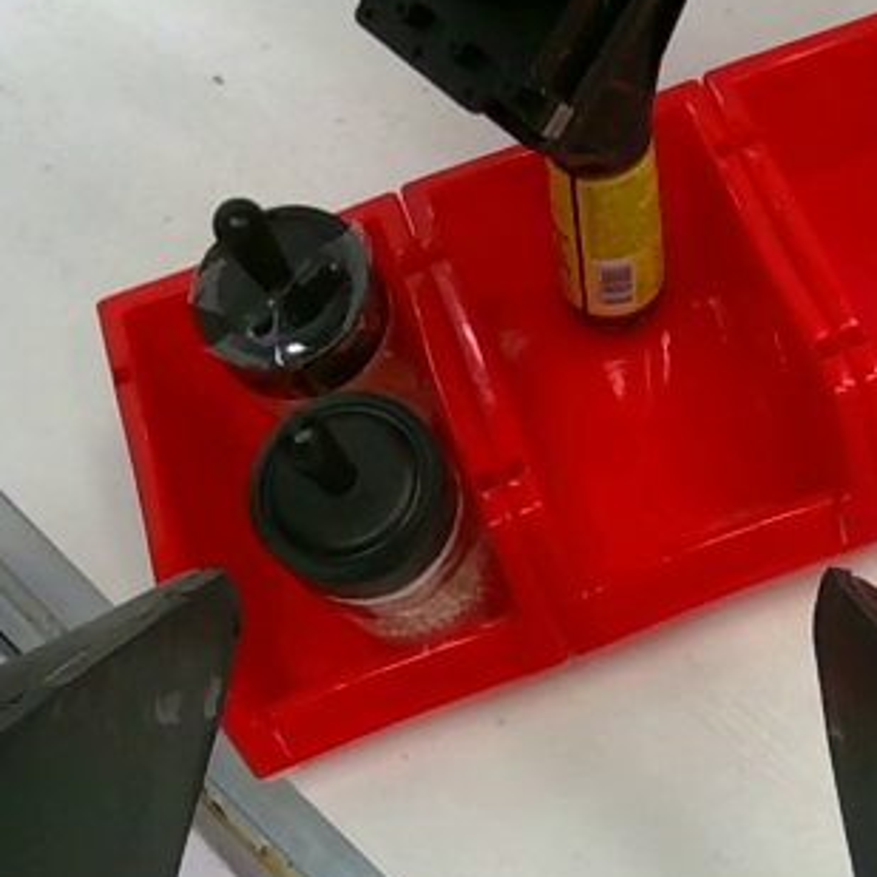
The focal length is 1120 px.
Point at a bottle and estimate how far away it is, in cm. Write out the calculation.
Position in the image: (361, 512)
Edges: (284, 567), (459, 479)
Size in the image = sqrt((459 - 284)^2 + (567 - 479)^2) = 196 px
Real size: about 5.9 cm
Depth = focal length * real size / size in the image = 1120 * 5.9 / 196 = 33.7 cm
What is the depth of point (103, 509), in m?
0.468
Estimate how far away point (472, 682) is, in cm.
39.2
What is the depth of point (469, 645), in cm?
38.5
